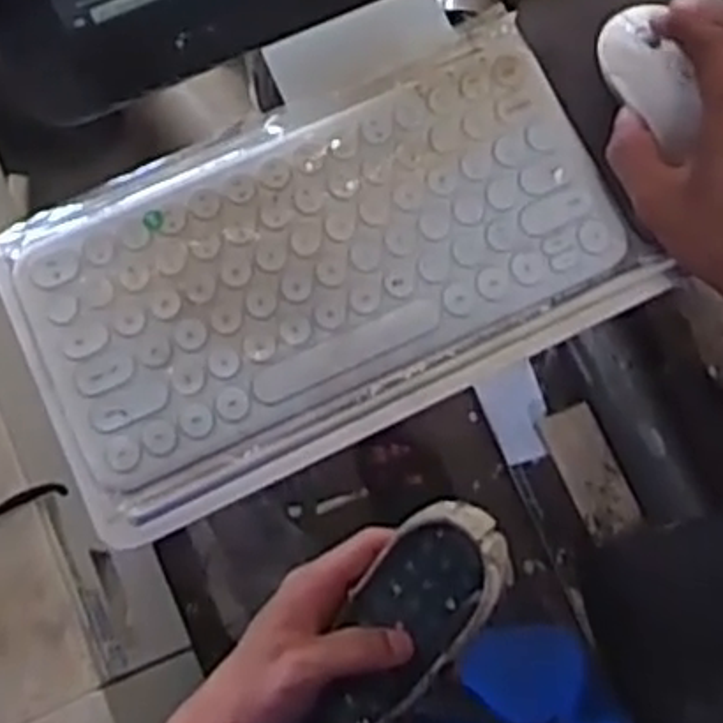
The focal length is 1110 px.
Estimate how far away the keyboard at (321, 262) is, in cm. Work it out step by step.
Edges: (41, 383), (588, 154)
True span ≈ 29.3 cm
Apparent span = √((588 - 41)² + (383 - 154)²) = 593 px
Depth = focal length × true span / apparent span = 1110 × 29.3 / 593 = 54.8 cm
